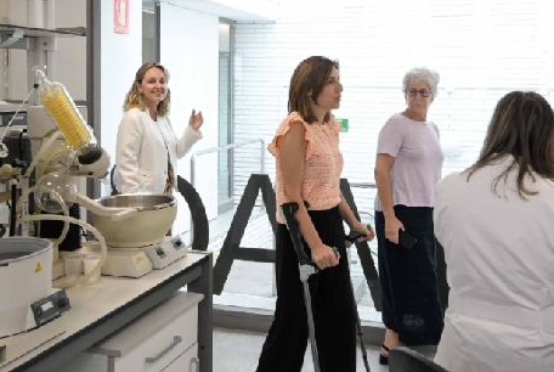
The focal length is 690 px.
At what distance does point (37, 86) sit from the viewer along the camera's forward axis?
7.12 feet

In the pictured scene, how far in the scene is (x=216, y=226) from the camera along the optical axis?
5.98m

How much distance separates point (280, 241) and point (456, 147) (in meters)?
3.29

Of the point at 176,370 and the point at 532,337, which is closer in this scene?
the point at 532,337

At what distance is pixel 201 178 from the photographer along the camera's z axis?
6486 millimetres

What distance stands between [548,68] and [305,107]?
3304 mm

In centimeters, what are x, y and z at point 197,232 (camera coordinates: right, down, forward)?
(-50, 29, 436)

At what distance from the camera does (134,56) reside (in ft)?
15.6

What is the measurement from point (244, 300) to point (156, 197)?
188 cm

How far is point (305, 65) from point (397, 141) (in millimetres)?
832

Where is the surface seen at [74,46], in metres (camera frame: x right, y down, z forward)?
(-1.27, -0.87, 4.30)

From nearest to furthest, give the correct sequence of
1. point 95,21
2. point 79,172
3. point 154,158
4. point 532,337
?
point 532,337, point 79,172, point 154,158, point 95,21

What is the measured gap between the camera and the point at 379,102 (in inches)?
230

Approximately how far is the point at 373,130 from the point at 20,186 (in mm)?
4093

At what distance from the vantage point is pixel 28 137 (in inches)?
87.7

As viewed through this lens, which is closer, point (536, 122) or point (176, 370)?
point (536, 122)

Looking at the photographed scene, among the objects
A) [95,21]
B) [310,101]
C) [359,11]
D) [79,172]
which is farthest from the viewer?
[359,11]

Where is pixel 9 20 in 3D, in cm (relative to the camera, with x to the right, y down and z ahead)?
(-90, -56, 231)

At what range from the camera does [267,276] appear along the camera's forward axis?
4.95m

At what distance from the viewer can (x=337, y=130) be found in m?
2.83

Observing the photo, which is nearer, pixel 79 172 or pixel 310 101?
pixel 79 172

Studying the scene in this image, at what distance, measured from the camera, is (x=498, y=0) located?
5.51 meters

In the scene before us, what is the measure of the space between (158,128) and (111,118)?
979mm
